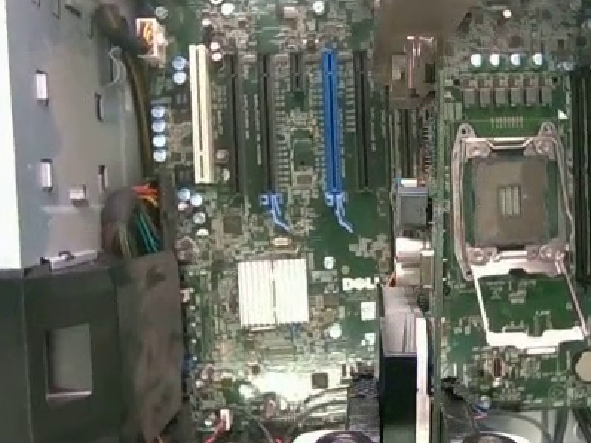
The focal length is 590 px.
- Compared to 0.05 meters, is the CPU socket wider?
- yes
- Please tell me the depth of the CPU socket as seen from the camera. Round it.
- 0.39 meters
